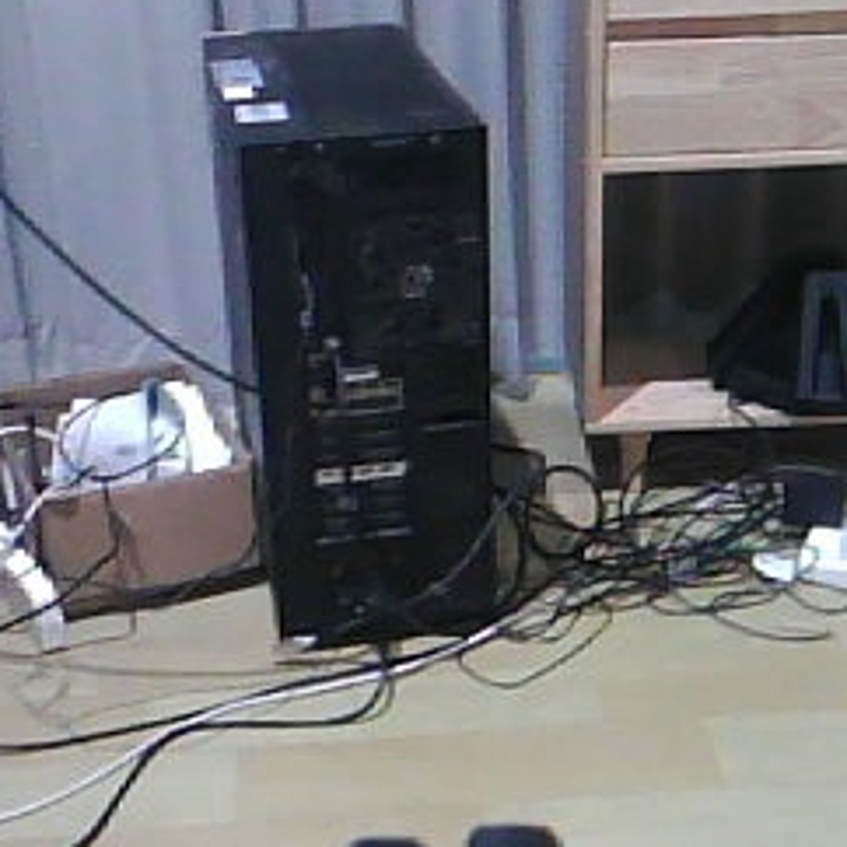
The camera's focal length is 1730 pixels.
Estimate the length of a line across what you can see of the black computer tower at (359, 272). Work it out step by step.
Physical size ~ 73.0 cm
Endpoints: (340, 29), (389, 639)
Size in the image = sqrt((389 - 340)**2 + (639 - 29)**2) = 612 px
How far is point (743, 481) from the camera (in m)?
2.27
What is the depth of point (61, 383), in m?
2.23
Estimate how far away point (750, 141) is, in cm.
204.4
